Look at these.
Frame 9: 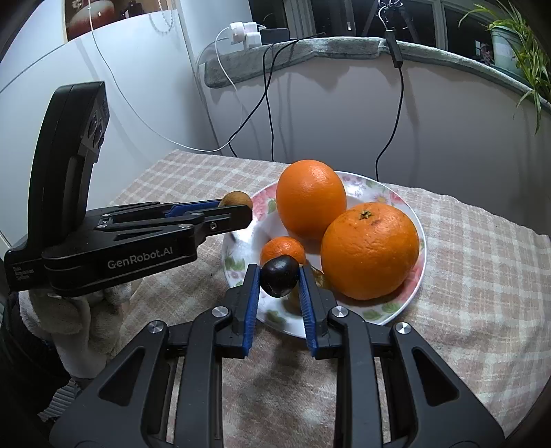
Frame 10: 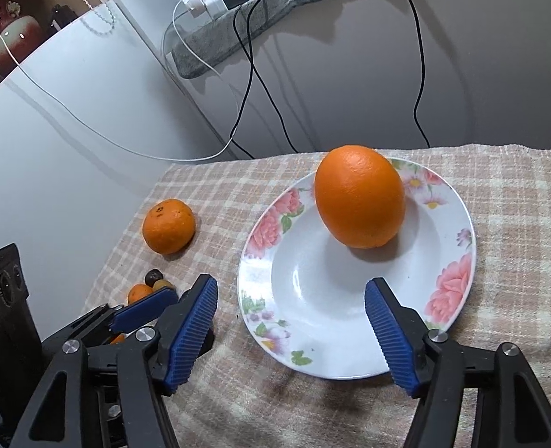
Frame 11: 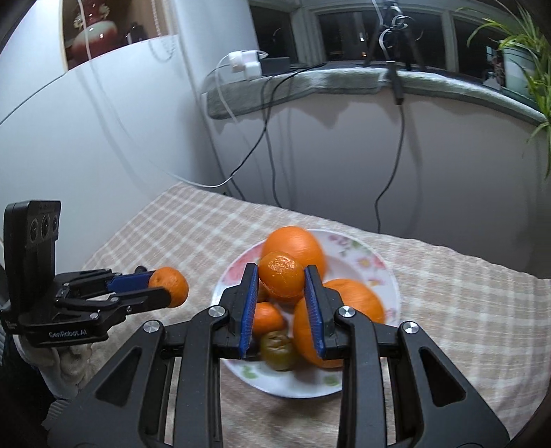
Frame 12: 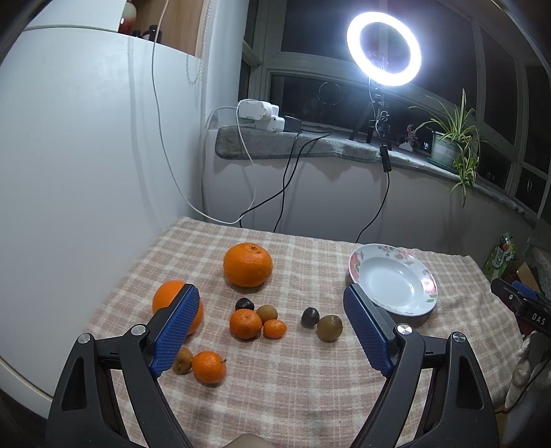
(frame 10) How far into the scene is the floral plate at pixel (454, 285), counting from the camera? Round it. 5 inches
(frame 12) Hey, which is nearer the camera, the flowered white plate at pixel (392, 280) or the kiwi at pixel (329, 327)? The kiwi
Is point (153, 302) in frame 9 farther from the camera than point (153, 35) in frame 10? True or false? False
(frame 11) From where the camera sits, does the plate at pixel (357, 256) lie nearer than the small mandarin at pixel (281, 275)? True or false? False
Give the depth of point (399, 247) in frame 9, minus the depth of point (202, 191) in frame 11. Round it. -13 inches
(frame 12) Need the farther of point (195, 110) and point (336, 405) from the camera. Point (195, 110)
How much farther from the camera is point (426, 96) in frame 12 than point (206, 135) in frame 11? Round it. 11 inches
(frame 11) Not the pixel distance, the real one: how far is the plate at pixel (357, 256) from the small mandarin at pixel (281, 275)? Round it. 5 inches
